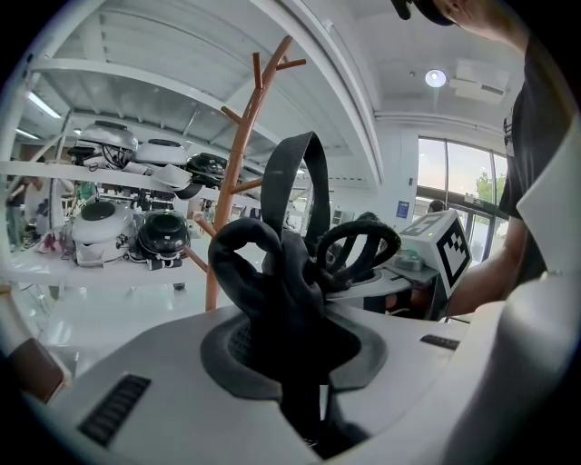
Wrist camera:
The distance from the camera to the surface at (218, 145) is 104.1 centimeters.
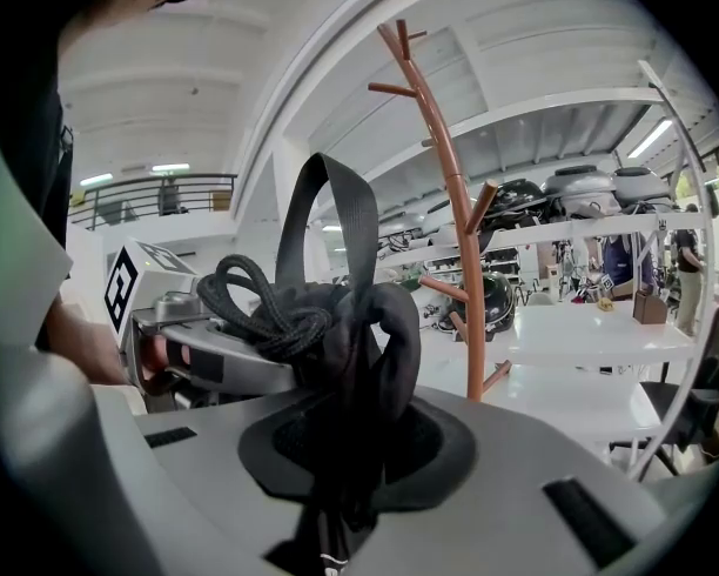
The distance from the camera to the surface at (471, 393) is 30.7 centimeters.
